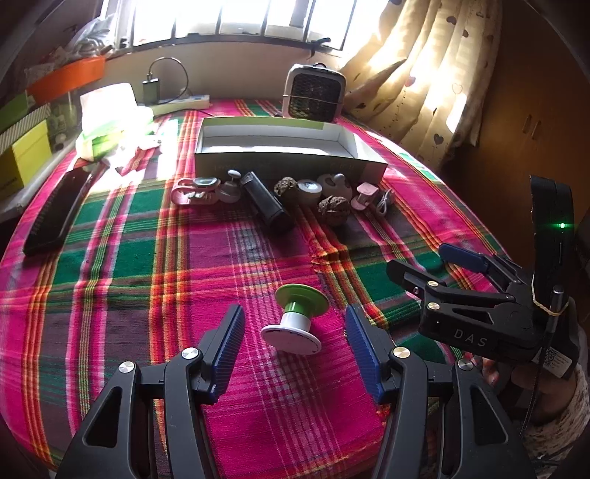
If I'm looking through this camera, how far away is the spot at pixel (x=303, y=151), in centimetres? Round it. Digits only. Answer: 31
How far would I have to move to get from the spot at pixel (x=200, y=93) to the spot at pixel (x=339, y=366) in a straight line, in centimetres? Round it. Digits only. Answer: 77
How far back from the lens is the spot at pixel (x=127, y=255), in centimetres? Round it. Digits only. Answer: 15
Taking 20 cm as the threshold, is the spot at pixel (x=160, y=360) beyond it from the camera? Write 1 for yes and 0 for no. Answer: 0
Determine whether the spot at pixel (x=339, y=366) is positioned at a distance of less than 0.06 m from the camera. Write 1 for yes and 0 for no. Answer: 0
